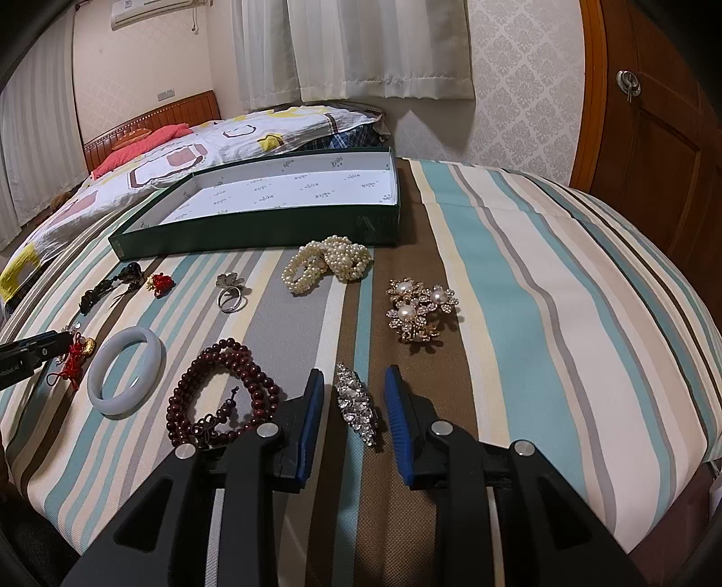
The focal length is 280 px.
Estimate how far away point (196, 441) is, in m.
0.102
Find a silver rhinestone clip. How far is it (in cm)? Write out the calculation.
Position in the image: (359, 409)
Opposite edges: (341, 411), (371, 399)
Apparent size = sqrt((371 - 341)^2 + (411 - 399)^2) = 32 px
Physical size ≈ 1.4 cm
Depth = focal length * physical size / apparent size = 280 * 1.4 / 32 = 12.2 cm
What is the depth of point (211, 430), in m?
0.106
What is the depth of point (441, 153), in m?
0.814
